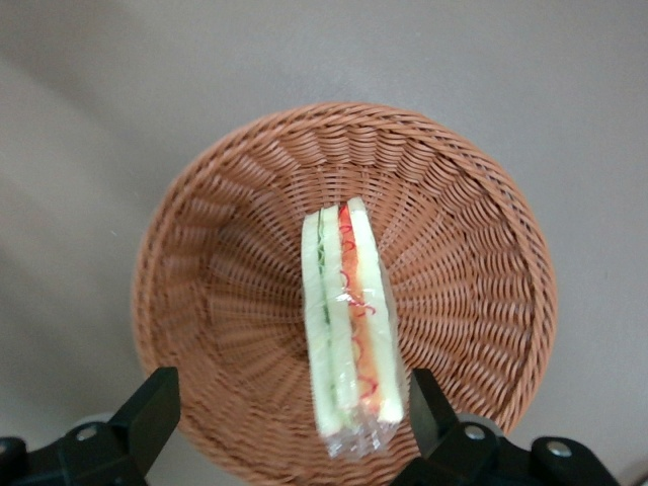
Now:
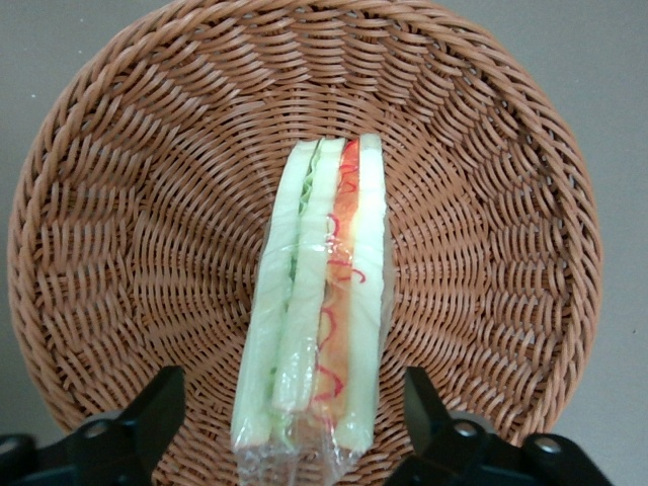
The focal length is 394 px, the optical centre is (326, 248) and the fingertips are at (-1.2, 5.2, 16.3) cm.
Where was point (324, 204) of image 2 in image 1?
[335, 263]
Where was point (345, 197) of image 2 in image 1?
[348, 255]
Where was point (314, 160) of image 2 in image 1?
[320, 229]
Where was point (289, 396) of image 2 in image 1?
[346, 400]
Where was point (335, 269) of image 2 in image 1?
[354, 309]
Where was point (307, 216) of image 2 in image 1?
[326, 276]
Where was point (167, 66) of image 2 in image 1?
[228, 174]
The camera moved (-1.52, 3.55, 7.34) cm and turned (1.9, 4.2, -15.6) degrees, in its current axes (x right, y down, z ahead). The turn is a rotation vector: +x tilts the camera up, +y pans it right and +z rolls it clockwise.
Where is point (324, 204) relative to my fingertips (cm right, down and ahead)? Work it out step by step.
Match in image 1: (335, 263)
Lens distortion: small
Without the rotation = (335, 263) rotated by (-1.9, -4.2, 15.6) degrees = (300, 274)
Shift in y = 274 - 204 = 70 px
Pixels from centre = 274 - 248 = 26 px
Depth = (focal length * move down - pixels from centre * move ahead) / shift = (394 * 3.55 - 26 * 7.34) / 70 = (1398.7 - 190.84) / 70 = 1207.86 / 70 = 17.3 cm
Right of the camera = (x - centre x) * depth / focal length = (324 - 326) * 17.3 / 394 = -0.1 cm
Down from the camera = (y - centre y) * depth / focal length = (204 - 248) * 17.3 / 394 = -1.9 cm
Offset = (right, down, depth) - fingertips = (-0.1, -1.9, 17.3) - (-1.2, 5.2, 16.3) = (1.1, -7.1, 1.0) cm
Between the fingers? no
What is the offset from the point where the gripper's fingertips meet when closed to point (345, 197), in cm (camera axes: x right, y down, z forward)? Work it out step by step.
Match in image 1: (348, 255)
Lens distortion: small
Without the rotation = (348, 255) rotated by (-1.9, -4.2, 15.6) degrees = (315, 270)
Shift in y = 270 - 197 = 73 px
Pixels from centre = 270 - 248 = 22 px
Depth = (focal length * move down - pixels from centre * move ahead) / shift = (394 * 3.55 - 22 * 7.34) / 73 = (1398.7 - 161.48) / 73 = 1237.22 / 73 = 16.9 cm
Right of the camera = (x - centre x) * depth / focal length = (345 - 326) * 16.9 / 394 = 0.8 cm
Down from the camera = (y - centre y) * depth / focal length = (197 - 248) * 16.9 / 394 = -2.2 cm
Offset = (right, down, depth) - fingertips = (0.8, -2.2, 16.9) - (-1.2, 5.2, 16.3) = (2.0, -7.4, 0.6) cm
Between the fingers? no
